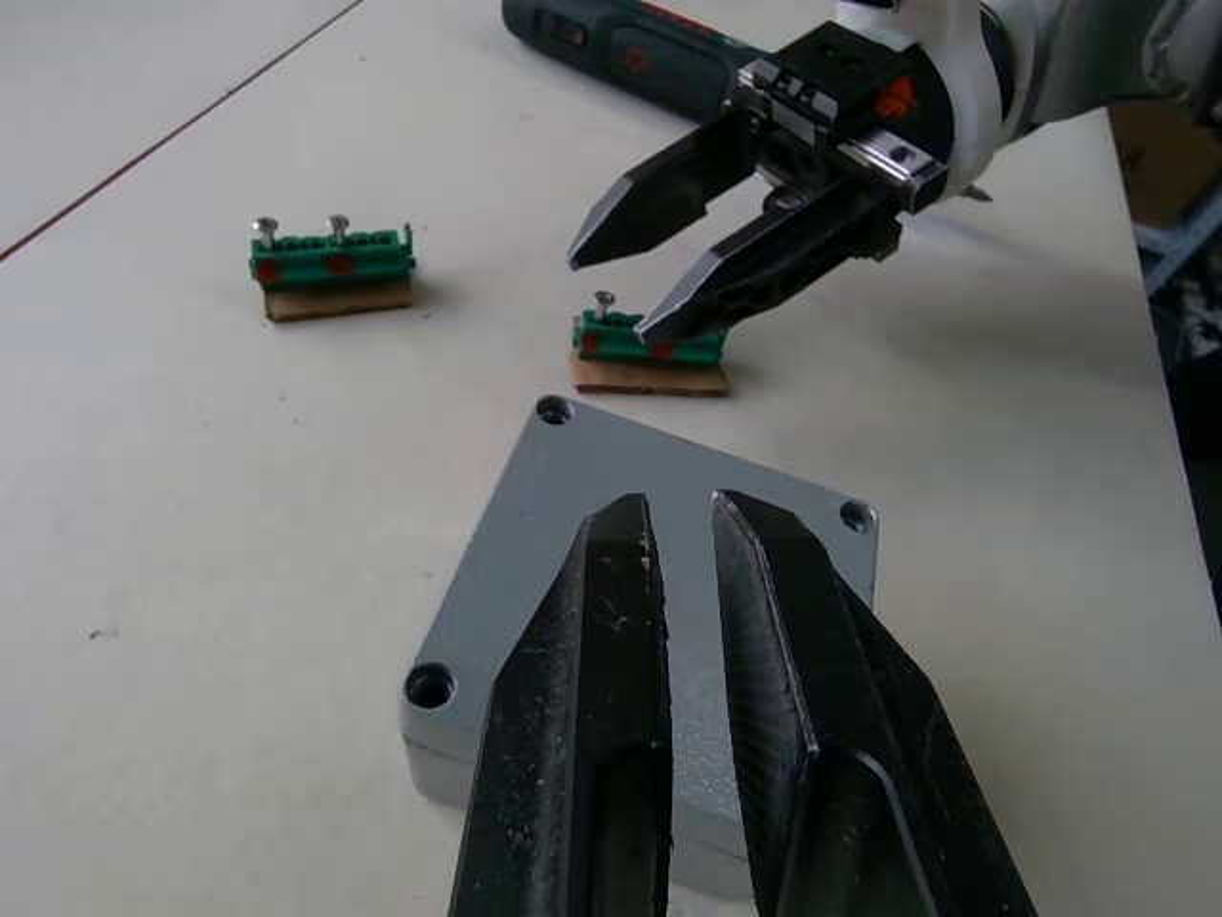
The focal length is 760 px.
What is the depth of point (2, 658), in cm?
16.2
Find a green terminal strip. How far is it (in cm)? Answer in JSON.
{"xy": [298, 262], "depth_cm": 22.8}
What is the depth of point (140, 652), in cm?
16.8
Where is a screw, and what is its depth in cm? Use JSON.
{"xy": [264, 224], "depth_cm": 22.0}
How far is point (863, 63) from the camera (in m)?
0.207
